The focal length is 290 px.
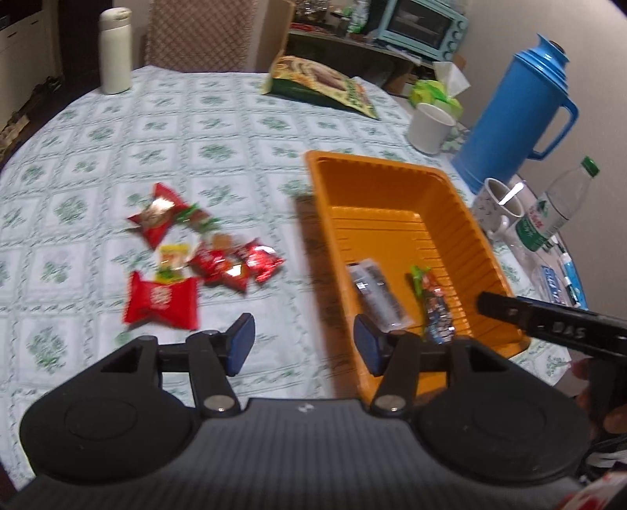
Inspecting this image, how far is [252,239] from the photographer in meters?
0.31

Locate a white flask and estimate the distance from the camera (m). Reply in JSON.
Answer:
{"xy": [115, 51], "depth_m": 0.375}

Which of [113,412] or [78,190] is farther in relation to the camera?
[78,190]

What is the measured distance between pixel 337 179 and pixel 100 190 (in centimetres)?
30.0

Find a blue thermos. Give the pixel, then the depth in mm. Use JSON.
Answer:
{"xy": [517, 114], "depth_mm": 369}

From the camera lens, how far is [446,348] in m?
0.09

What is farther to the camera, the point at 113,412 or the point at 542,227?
the point at 542,227

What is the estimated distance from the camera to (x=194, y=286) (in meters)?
0.25

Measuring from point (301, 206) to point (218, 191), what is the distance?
105mm

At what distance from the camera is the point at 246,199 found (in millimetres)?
342

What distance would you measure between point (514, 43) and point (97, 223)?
147.8cm

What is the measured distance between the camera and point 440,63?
0.59 m

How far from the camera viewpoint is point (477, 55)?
0.96 meters

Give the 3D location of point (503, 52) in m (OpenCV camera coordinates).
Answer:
(0.858, -0.845, 0.823)

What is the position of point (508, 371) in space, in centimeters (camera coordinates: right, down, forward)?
(5.7, 3.4, 6.1)

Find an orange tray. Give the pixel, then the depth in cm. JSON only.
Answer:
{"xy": [396, 184], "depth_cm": 36.8}

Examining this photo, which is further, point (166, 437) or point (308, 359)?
point (308, 359)

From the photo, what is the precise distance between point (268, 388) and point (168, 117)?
437 mm

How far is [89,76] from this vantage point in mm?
1859

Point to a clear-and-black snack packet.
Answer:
(376, 294)

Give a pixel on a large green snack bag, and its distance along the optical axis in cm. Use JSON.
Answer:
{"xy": [321, 84], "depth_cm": 53.6}

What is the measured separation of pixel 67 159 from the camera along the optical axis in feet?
1.03
